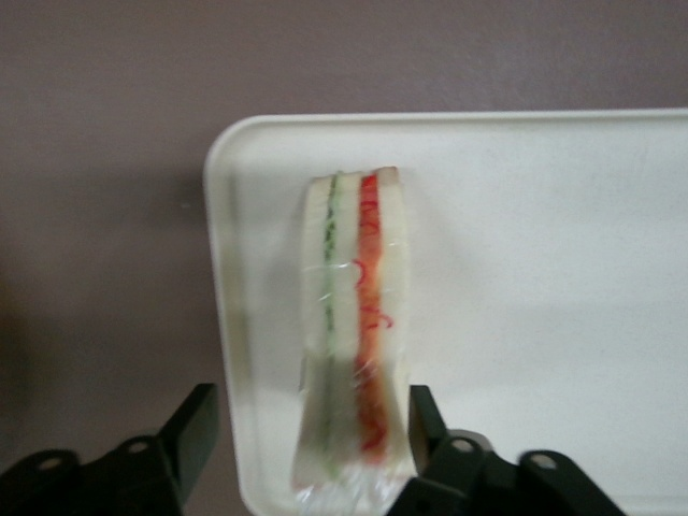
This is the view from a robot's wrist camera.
(1) Camera distance of the sandwich? Answer in a sentence.
Solution: In this image, the depth of the sandwich is roughly 17 centimeters.
(2) Where's the sandwich relative to the claw, left or right? Answer in a sentence.
Solution: To center on the sandwich, the arm must translate right.
